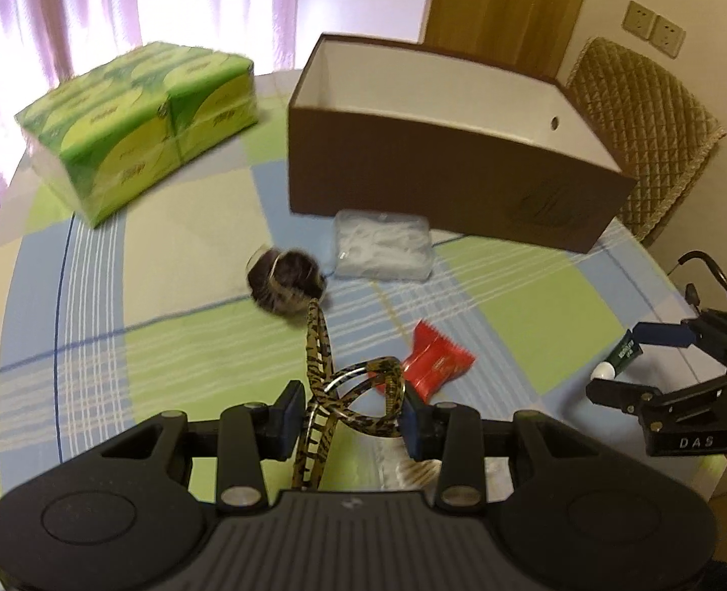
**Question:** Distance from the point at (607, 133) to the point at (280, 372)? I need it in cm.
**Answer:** The distance separating the point at (280, 372) and the point at (607, 133) is roughly 93.8 cm.

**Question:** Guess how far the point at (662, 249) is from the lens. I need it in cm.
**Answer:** Measured from the camera, the point at (662, 249) is 74.3 cm away.

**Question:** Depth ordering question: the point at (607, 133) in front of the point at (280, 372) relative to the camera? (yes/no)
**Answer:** no

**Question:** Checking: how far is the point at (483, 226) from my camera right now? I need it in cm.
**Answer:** From the look of it, the point at (483, 226) is 35.9 cm from the camera.

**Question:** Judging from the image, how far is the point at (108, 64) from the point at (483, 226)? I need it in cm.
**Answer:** The point at (108, 64) and the point at (483, 226) sit about 54.7 cm from each other.

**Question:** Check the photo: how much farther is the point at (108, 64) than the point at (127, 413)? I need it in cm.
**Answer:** In this image, the point at (108, 64) is behind the point at (127, 413) by roughly 14.2 cm.

